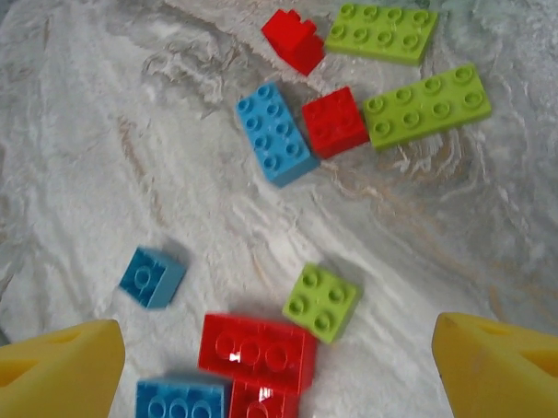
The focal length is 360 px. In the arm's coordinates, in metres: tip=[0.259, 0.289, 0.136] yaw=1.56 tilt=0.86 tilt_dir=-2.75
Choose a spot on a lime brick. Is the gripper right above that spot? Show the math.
Lime brick: pixel (322, 300)
Going straight down, the gripper lands at: (368, 324)
Offset right in the image ≈ -0.019 m
Offset up in the image ≈ 0.012 m
Image right, in the arm's axes = (cos(yaw), sin(yaw)) = (cos(1.56), sin(1.56)) = (0.011, 1.000)
Image up, in the arm's axes = (-sin(yaw), cos(yaw)) = (-1.000, 0.011)
Move = offset right × image right + offset up × image up = -0.019 × (0.011, 1.000) + 0.012 × (-1.000, 0.011) = (-0.012, -0.019) m
New position = tip + move = (0.259, 0.289) + (-0.012, -0.019) = (0.247, 0.270) m
Distance to move = √((-0.012)² + (-0.019)²) = 0.022 m
Lined up (within 0.02 m)? 0.022 ≥ 0.02, so no
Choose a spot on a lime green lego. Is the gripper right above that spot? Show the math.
Lime green lego: pixel (394, 35)
Going straight down, the gripper lands at: (368, 324)
Offset right in the image ≈ 0.037 m
Offset up in the image ≈ 0.167 m
Image right, in the arm's axes = (cos(yaw), sin(yaw)) = (cos(1.56), sin(1.56)) = (0.011, 1.000)
Image up, in the arm's axes = (-sin(yaw), cos(yaw)) = (-1.000, 0.011)
Move = offset right × image right + offset up × image up = 0.037 × (0.011, 1.000) + 0.167 × (-1.000, 0.011) = (-0.167, 0.039) m
New position = tip + move = (0.259, 0.289) + (-0.167, 0.039) = (0.092, 0.328) m
Distance to move = √((-0.167)² + 0.039²) = 0.171 m
Lined up (within 0.02 m)? 0.171 ≥ 0.02, so no
